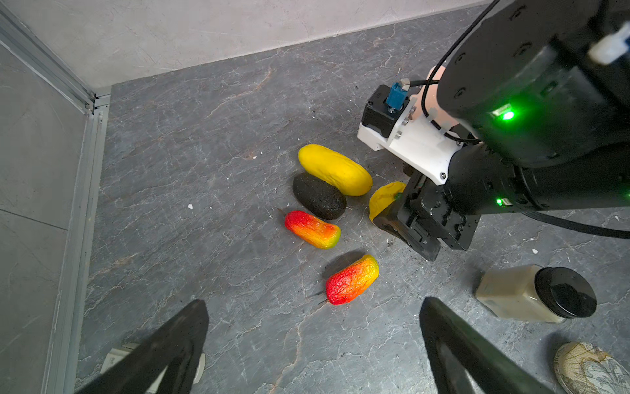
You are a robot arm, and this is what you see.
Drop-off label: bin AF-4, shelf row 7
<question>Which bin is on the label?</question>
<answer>Bin AF-4</answer>
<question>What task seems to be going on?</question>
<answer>Picking up fruit-like items</answer>
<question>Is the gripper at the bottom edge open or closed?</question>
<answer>It is open, with its two dark fingers spread apart.</answer>
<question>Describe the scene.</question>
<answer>Several fruit-like items in yellow, black and red-orange lie on a grey, marble-look surface. A black and white robot arm with small green lights reaches in from the right, with its gripper at a yellow item. A jar with a black lid lies on its side at the lower right.</answer>
